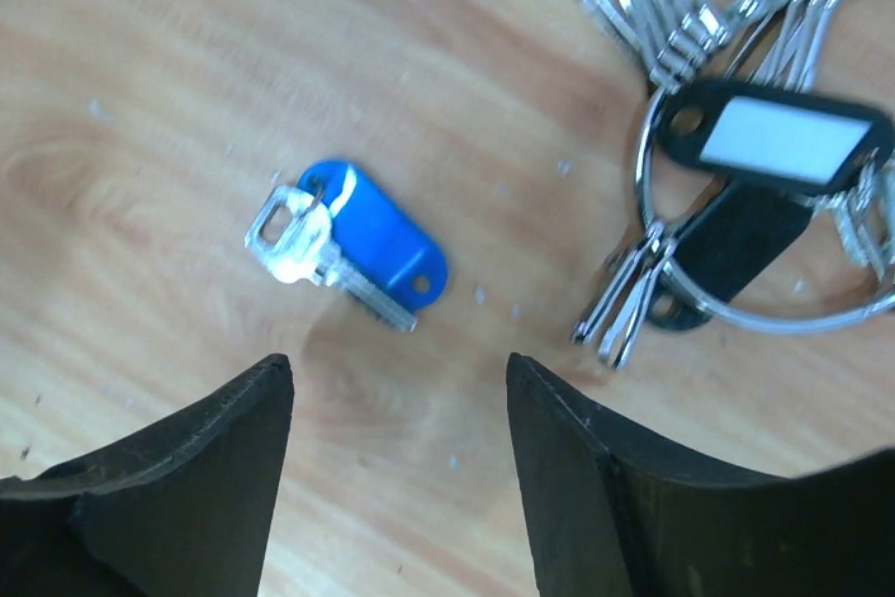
If the end effector travels 0.06 meters straight along where it's pointed, does it stop short of the silver key at column 303, row 256? Write 1 for yes and 0 for no. Answer: 0
From the fingertips, how far forward (along the gripper axis) is the blue-headed key at column 351, row 246? Tell me briefly. Answer: Estimated 0.023 meters.
Should you shift left or right to be lined up with the silver key at column 303, row 256? Tell me briefly. Answer: The answer is left.
